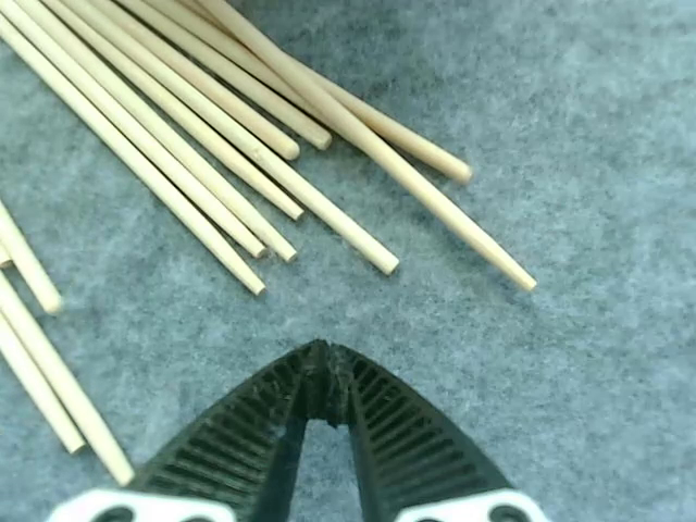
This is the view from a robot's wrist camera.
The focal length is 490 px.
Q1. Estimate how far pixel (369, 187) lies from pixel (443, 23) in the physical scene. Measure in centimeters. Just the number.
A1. 5.7

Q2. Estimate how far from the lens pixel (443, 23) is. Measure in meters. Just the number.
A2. 0.153

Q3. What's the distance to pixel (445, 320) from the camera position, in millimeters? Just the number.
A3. 139

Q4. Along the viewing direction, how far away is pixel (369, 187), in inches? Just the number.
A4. 5.8

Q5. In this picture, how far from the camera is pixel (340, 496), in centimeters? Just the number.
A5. 13.3

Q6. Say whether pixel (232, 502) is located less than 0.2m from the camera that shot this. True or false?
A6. true

